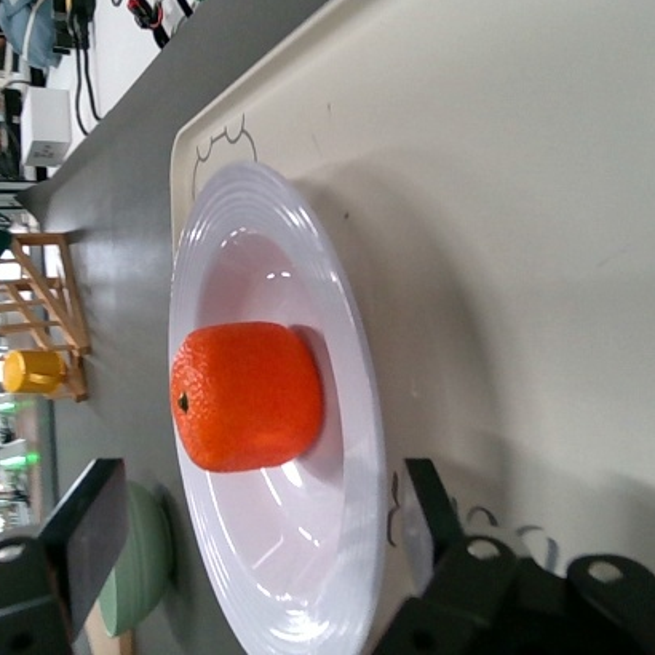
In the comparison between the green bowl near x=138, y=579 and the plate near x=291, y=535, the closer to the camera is the plate.
